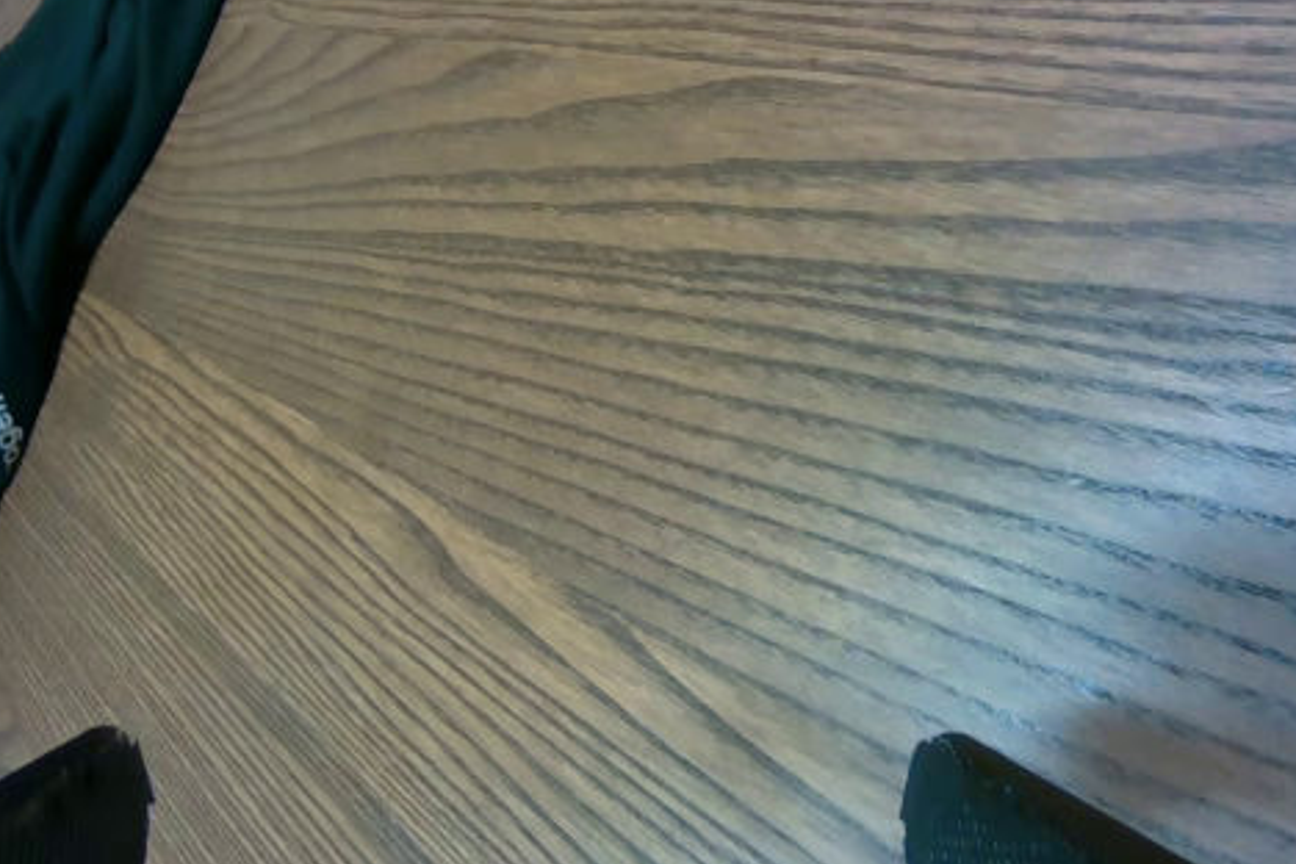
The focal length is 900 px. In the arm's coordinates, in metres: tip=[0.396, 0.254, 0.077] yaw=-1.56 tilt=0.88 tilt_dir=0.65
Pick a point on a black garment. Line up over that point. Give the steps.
Black garment: pixel (73, 98)
Spot straight below the gripper: (805, 736)
Offset right in the image ≈ -0.293 m
Offset up in the image ≈ 0.246 m
Image right, in the arm's axes = (cos(yaw), sin(yaw)) = (cos(-1.56), sin(-1.56)) = (0.011, -1.000)
Image up, in the arm's axes = (-sin(yaw), cos(yaw)) = (1.000, 0.011)
Move = offset right × image right + offset up × image up = -0.293 × (0.011, -1.000) + 0.246 × (1.000, 0.011) = (0.243, 0.296) m
Target = tip + move = (0.396, 0.254) + (0.243, 0.296) = (0.639, 0.550) m
Length of the move = √(0.243² + 0.296²) = 0.383 m
Lined up before moving (within 0.02 m)? 0.383 ≥ 0.02, so no
